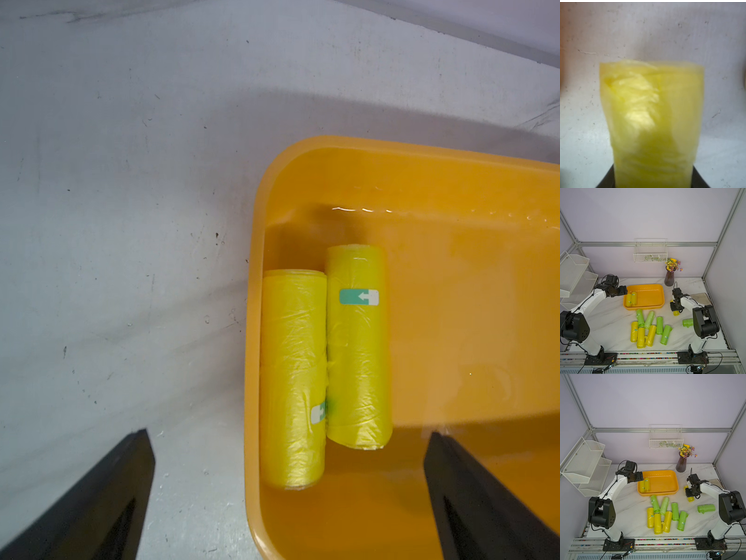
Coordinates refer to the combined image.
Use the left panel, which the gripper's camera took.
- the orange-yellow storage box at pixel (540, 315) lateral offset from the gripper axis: 225 millimetres to the right.
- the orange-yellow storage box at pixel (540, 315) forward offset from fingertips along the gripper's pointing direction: 188 millimetres.
